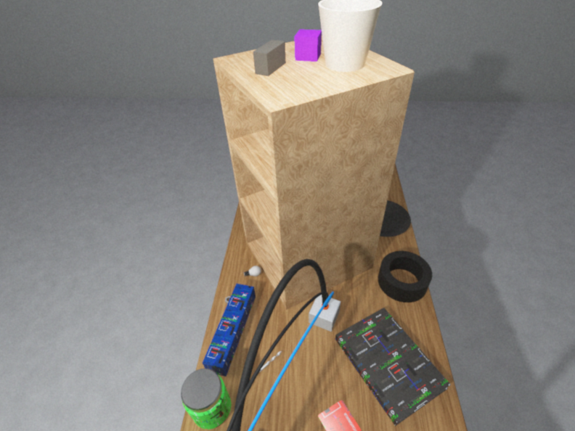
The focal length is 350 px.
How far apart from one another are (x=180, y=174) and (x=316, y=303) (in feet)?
5.591

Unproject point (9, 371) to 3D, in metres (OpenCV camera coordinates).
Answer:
(-1.071, 0.601, 1.331)

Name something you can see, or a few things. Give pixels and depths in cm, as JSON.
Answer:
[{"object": "bulb", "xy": [253, 271], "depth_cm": 84.9}, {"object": "book", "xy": [391, 365], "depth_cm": 67.5}, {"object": "cup", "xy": [348, 30], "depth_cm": 49.6}]

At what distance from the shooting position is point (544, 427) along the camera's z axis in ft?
3.706

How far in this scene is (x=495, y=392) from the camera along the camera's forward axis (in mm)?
1212

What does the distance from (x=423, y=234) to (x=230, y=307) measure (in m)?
1.297

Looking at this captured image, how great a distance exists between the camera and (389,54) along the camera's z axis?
2.598m

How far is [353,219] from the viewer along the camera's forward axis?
0.699 meters

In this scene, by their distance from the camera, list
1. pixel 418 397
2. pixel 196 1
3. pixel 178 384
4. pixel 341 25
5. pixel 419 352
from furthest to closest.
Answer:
pixel 196 1, pixel 178 384, pixel 419 352, pixel 418 397, pixel 341 25

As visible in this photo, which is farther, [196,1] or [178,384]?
[196,1]

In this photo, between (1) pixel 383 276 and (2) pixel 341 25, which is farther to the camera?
(1) pixel 383 276

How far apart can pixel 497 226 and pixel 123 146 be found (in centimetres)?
242.7

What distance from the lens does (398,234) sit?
0.927 meters

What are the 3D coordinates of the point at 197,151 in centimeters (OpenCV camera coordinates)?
(-63.0, -44.7, 240.2)

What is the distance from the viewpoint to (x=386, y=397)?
633 mm

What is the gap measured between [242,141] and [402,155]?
1794 mm

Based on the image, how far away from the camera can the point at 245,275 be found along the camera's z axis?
2.796 feet

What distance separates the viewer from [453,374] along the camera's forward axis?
1260 mm
